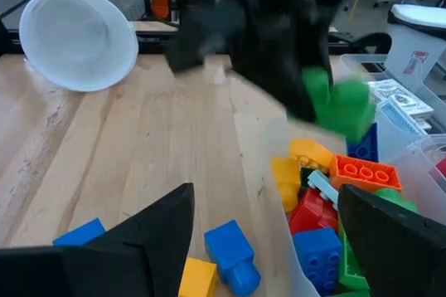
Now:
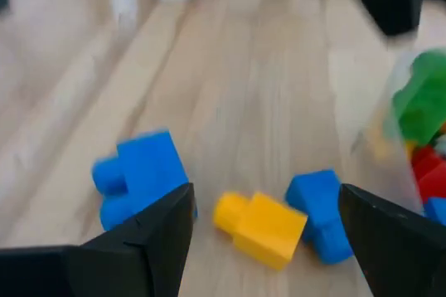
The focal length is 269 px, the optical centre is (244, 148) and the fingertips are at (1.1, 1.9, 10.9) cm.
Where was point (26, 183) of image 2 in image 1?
out of view
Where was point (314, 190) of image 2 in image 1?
[222, 240]
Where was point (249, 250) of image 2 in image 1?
out of view
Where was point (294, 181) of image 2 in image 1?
[205, 236]
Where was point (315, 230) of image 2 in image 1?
[225, 273]
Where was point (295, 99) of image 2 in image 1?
[209, 160]
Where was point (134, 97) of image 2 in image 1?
[69, 190]
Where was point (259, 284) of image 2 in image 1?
out of view
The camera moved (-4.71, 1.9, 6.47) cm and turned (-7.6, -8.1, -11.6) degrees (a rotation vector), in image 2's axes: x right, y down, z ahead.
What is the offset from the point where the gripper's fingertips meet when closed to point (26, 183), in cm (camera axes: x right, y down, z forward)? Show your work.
Match in image 1: out of view, so can't triangulate
Depth ≈ 19.5 cm
Right of the camera ≈ -16.0 cm
Down from the camera ≈ 2.6 cm
Offset = (right, down, depth) − fingertips = (-16.0, 2.6, 19.5) − (1.1, 1.9, 10.9) = (-17.1, 0.7, 8.6) cm
Is that point where the fingertips would close? no
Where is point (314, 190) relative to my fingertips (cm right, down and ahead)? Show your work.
Match in image 1: (222, 240)
Lens distortion: small
Without the rotation = (222, 240) rotated by (7.6, 8.1, 11.6) degrees = (246, 199)
Disparity in x = 246 − 314 = -68 px
Pixels from centre = 246 − 244 = 2 px
Depth = (focal length × move right − pixels from centre × move ahead) / disparity = (269 × (-4.71) − 2 × 6.47) / (-68) = (-1266.99 − 12.94) / (-68) = -1279.93 / (-68) = 18.8 cm
Right of the camera = (x − centre x) × depth / focal length = (314 − 244) × 18.8 / 269 = 4.9 cm
Down from the camera = (y − centre y) × depth / focal length = (190 − 148) × 18.8 / 269 = 2.9 cm
Offset = (right, down, depth) − fingertips = (4.9, 2.9, 18.8) − (1.1, 1.9, 10.9) = (3.8, 1.0, 7.9) cm
Is that point where the fingertips would close? no
